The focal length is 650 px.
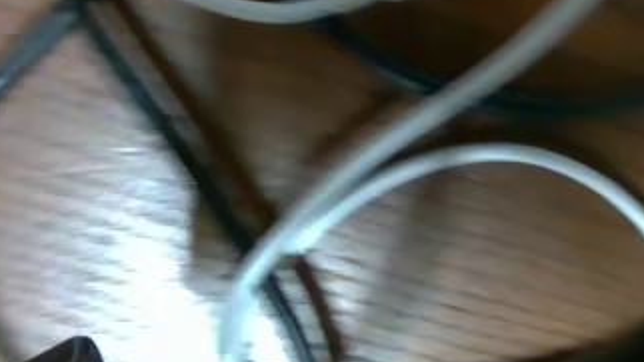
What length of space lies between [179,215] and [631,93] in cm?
8.4

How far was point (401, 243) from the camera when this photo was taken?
0.395 feet

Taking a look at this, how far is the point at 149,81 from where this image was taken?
0.385 feet

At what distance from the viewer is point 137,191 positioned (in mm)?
123

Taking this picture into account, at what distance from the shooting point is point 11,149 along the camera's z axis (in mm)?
123

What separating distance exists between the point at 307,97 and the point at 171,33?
2.5cm

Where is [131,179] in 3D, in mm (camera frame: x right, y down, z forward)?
(-33, 0, 122)

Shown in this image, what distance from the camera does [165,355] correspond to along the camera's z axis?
13.1cm

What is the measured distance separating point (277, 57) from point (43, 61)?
4.0 centimetres

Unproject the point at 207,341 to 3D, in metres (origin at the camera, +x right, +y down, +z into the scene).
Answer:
(-0.021, 0.031, 0.130)

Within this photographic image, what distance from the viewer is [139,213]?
124 millimetres

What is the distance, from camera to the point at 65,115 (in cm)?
12.0

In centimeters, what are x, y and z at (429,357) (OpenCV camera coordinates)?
(2.1, 3.4, 12.6)

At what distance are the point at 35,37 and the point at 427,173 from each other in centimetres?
7.1

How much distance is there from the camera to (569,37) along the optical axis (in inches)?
4.21

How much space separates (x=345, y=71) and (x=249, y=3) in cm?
1.9

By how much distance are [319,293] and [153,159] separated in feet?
0.13

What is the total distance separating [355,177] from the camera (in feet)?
0.39
